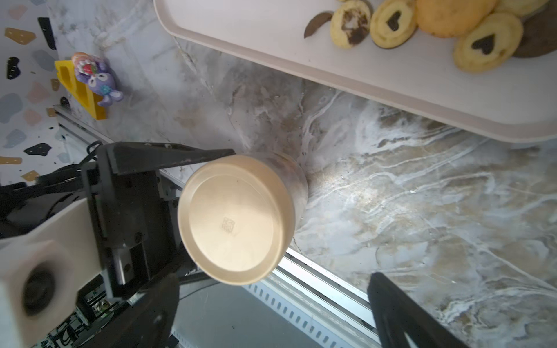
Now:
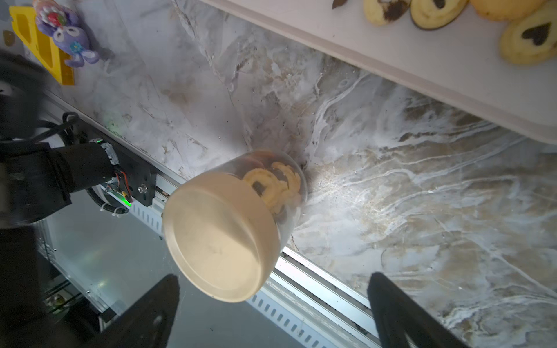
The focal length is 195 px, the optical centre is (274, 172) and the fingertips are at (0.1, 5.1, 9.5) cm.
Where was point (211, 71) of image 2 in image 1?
[212, 98]
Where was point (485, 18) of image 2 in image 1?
[436, 37]
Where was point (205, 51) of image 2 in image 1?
[205, 82]
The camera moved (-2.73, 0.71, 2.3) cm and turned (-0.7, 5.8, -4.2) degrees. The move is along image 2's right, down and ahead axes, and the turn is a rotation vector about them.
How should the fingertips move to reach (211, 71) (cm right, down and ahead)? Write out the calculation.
Same point in image 1: (212, 98)
Lens distortion: small
With the camera's turn undone = (212, 98) rotated by (0.7, -5.8, 4.2) degrees = (195, 87)
Parallax in x = 195 − 211 = -16 px
Pixels from centre = 195 − 274 = -79 px
Depth = (focal length × move right − pixels from centre × move ahead) ÷ parallax = (195 × (-2.73) − (-79) × 2.3) ÷ (-16) = (-532.35 − (-181.7)) ÷ (-16) = -350.65 ÷ (-16) = 21.9 cm
Right of the camera ≈ -7.1 cm
Down from the camera ≈ -10.6 cm
Offset = (right, down, depth) − fingertips = (-7.1, -10.6, 21.9) − (0.1, 5.1, 9.5) = (-7.2, -15.7, 12.4) cm
Would closing now pinch that exact spot? no
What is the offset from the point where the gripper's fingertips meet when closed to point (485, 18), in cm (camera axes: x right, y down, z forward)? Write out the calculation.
Same point in image 1: (436, 37)
Lens distortion: small
With the camera's turn undone = (436, 37) rotated by (0.7, -5.8, 4.2) degrees = (415, 55)
Parallax in x = 415 − 485 = -70 px
Pixels from centre = 415 − 274 = 141 px
Depth = (focal length × move right − pixels from centre × move ahead) ÷ parallax = (195 × (-2.73) − 141 × 2.3) ÷ (-70) = (-532.35 − 324.3) ÷ (-70) = -856.65 ÷ (-70) = 12.2 cm
Right of the camera ≈ 13.2 cm
Down from the camera ≈ -9.0 cm
Offset = (right, down, depth) − fingertips = (13.2, -9.0, 12.2) − (0.1, 5.1, 9.5) = (13.1, -14.1, 2.7) cm
Would closing now pinch that exact spot? no
